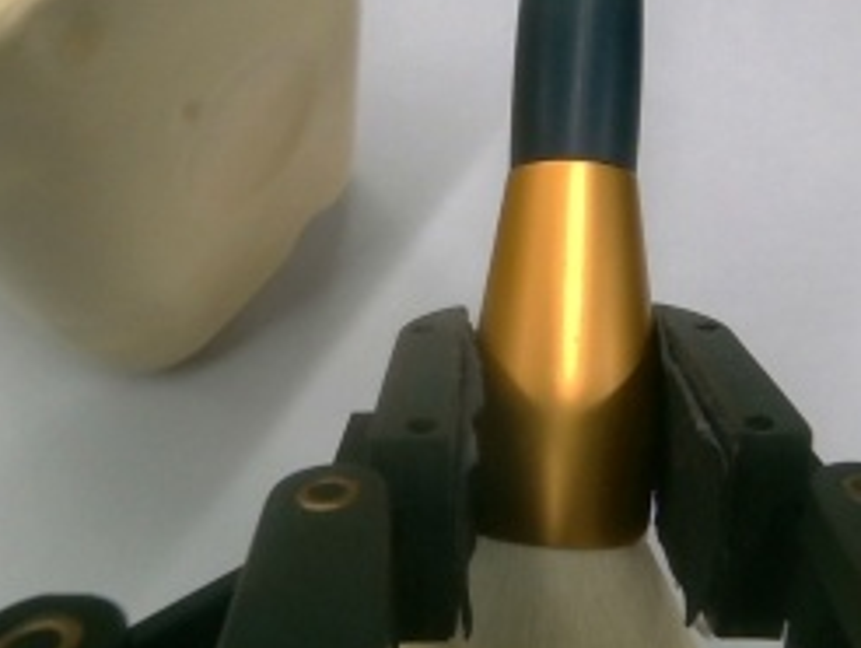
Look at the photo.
### How wide should I open the fingers to get around the gold ferrule seen at 565,309 (cm)?
1.8

### Tell me the distance from the viewpoint to the cup seen at 61,68. Use cm.
8.1

### dist the cup seen at 61,68 to the gold ferrule seen at 565,309 (cm)?
6.0

### Determine the length of the gold ferrule seen at 565,309. Use cm.
3.9

### depth from camera for the gold ferrule seen at 565,309
Use cm.
7.7

